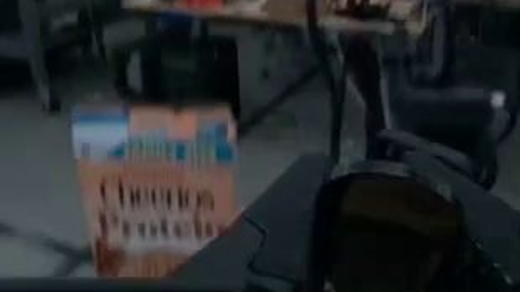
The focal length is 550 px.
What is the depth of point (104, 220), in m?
0.699
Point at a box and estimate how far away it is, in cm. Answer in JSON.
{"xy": [156, 150], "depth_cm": 66.0}
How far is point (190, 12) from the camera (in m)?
3.183
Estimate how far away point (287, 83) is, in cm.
422.4
